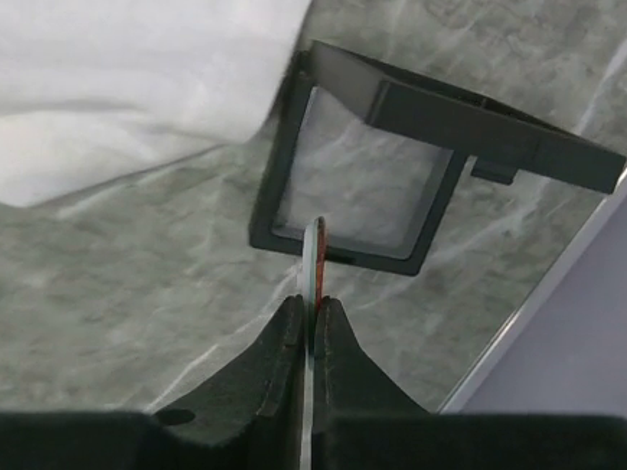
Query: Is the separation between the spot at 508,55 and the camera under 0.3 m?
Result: yes
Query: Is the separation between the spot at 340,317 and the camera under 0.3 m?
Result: yes
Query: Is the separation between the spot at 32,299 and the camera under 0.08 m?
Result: no
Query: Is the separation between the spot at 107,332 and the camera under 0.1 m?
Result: no
